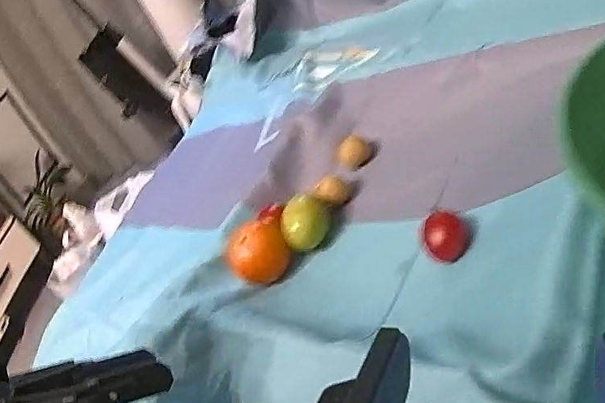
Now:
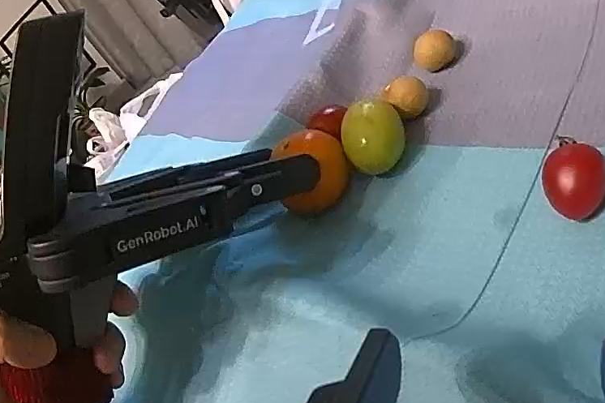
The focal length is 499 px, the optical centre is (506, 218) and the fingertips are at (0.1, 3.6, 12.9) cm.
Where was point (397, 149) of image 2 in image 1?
[322, 231]
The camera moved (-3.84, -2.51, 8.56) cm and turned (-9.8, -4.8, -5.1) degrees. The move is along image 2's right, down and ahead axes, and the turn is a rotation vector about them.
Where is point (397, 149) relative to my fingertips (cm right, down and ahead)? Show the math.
In image 1: (322, 231)
Lens distortion: too large to triangulate
Depth ≈ 25.2 cm
Right of the camera = (x - centre x) × depth / focal length = (397 - 506) × 25.2 / 499 = -5.5 cm
Down from the camera = (y - centre y) × depth / focal length = (149 - 218) × 25.2 / 499 = -3.5 cm
Offset = (right, down, depth) - fingertips = (-5.5, -3.5, 25.2) - (0.1, 3.6, 12.9) = (-5.6, -7.1, 12.3) cm
Between the fingers? no
